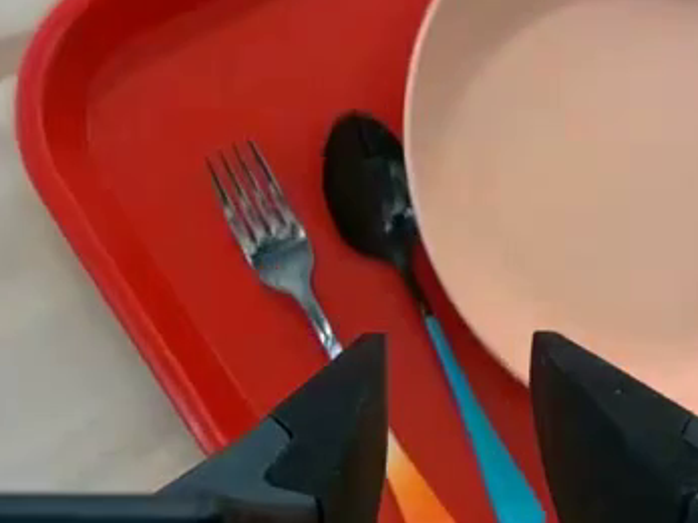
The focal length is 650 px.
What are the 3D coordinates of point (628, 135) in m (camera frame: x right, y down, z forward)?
(0.135, -0.061, 0.302)

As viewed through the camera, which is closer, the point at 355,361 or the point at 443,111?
the point at 355,361

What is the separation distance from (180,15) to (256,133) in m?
0.06

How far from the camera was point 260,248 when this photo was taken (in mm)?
277

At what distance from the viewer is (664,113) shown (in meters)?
0.30

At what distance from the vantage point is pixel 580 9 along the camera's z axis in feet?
0.98

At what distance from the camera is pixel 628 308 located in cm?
29.7

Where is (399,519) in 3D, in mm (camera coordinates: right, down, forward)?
(22, 112, 283)

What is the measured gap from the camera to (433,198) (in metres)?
0.26

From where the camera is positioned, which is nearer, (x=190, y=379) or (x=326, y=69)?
(x=190, y=379)

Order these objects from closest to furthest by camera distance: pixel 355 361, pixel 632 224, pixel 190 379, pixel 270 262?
pixel 355 361 → pixel 190 379 → pixel 270 262 → pixel 632 224

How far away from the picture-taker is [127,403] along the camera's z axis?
27.2 centimetres

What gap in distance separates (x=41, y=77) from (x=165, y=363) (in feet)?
0.38

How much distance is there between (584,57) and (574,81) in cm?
1.3

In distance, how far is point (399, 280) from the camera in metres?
0.29

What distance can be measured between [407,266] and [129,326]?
0.12 m

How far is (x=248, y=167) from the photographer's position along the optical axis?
28.0 centimetres

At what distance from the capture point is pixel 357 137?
0.920 ft

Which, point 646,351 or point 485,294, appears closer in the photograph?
point 485,294

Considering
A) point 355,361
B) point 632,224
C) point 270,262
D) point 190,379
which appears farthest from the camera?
point 632,224

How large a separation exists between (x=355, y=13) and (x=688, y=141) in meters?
0.17

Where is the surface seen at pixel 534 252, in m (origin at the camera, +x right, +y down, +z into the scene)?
(0.085, -0.004, 0.292)

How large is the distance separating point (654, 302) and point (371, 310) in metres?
0.14
